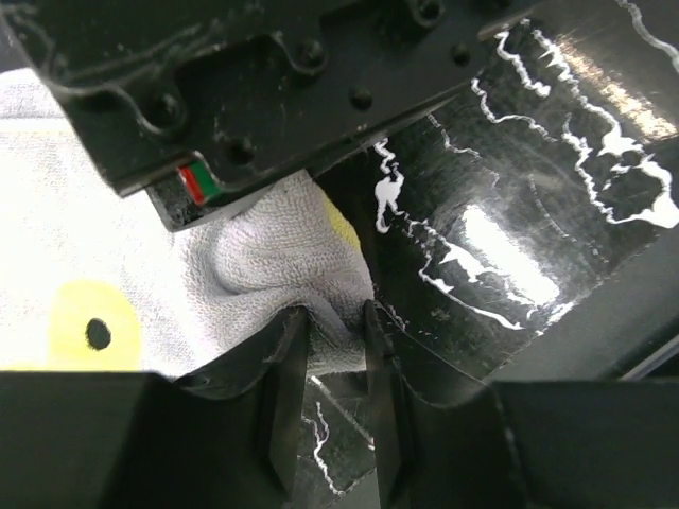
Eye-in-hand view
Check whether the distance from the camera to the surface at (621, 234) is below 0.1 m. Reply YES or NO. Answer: NO
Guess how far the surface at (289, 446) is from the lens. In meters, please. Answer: Looks like 0.111 m.
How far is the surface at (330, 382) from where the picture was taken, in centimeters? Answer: Around 17.2 cm.
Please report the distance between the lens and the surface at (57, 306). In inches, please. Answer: Maybe 7.2 in.
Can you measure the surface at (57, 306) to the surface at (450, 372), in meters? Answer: I get 0.180 m.
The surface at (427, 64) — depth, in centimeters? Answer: 6.5 cm, roughly.
